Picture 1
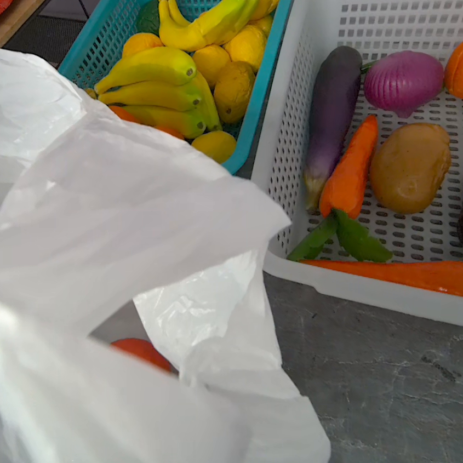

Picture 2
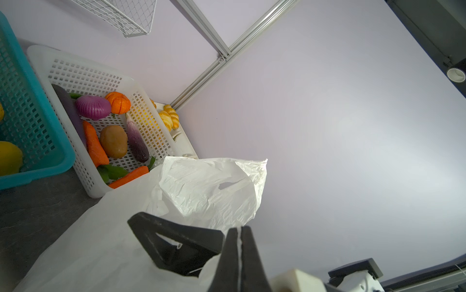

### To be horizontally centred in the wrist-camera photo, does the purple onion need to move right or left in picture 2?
Right.

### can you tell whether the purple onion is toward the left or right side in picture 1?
Right.

